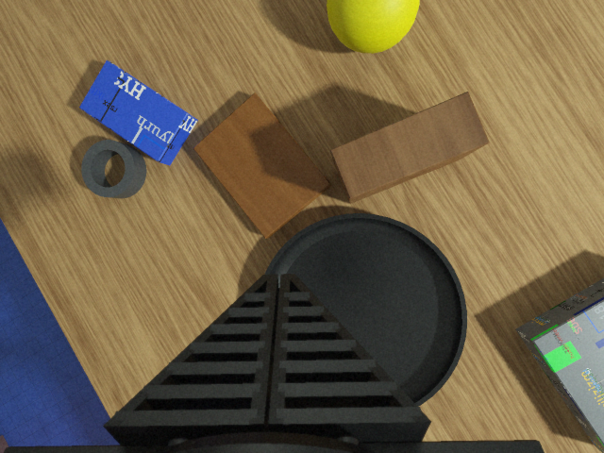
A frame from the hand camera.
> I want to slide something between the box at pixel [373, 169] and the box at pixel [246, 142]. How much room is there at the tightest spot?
0.3in
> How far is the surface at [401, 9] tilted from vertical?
39°
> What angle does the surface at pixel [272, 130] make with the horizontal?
0°
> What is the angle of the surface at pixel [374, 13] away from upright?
52°
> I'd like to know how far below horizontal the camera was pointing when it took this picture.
82°
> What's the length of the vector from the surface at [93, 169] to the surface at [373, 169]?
9.6in
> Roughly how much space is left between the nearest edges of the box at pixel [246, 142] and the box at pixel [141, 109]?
0.6in
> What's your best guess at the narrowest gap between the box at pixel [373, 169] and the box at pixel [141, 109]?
5.0in
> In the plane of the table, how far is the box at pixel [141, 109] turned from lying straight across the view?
34°
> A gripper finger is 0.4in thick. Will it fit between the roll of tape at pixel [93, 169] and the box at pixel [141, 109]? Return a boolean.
false
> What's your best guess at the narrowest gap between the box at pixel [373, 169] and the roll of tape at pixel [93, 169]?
6.6in
